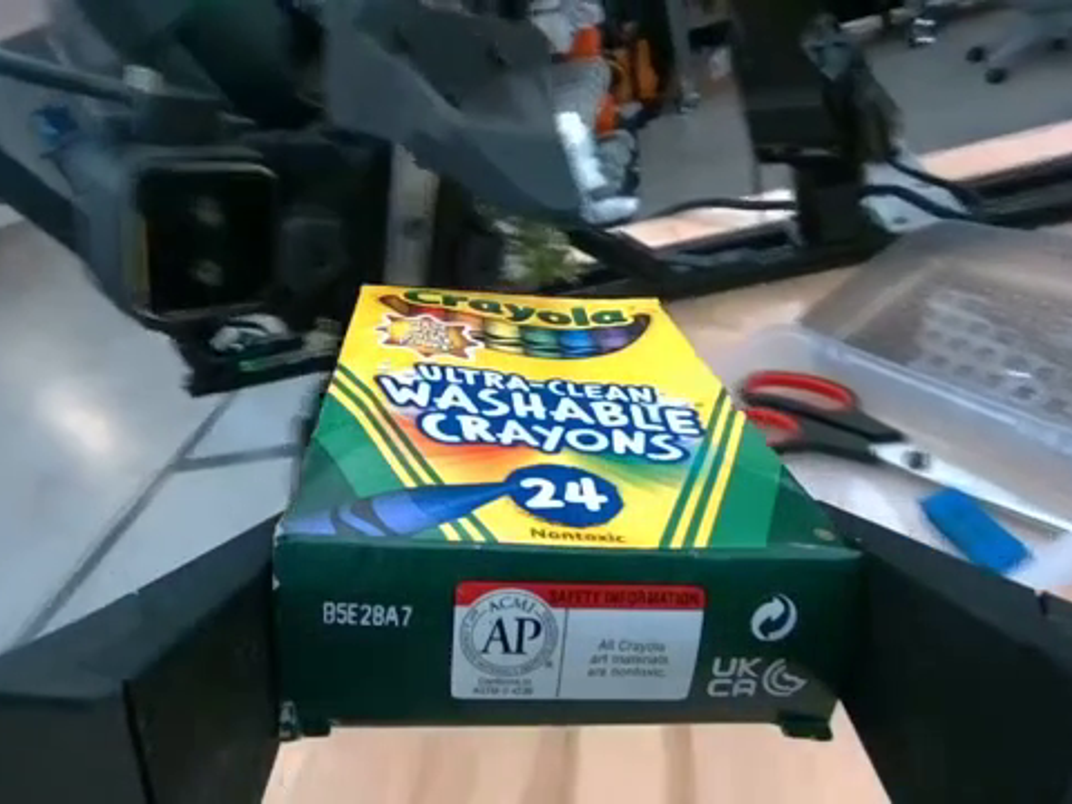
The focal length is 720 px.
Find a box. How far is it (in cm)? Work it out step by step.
Position in the image: (534, 537)
Opposite edges: (287, 509), (823, 514)
Size in the image = sqrt((823 - 287)^2 + (514 - 509)^2) = 536 px
Actual size: about 6.9 cm
Distance = focal length * actual size / size in the image = 720 * 6.9 / 536 = 9.3 cm
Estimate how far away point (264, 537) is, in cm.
9.0
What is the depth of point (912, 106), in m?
2.886
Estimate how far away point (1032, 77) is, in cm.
272.9
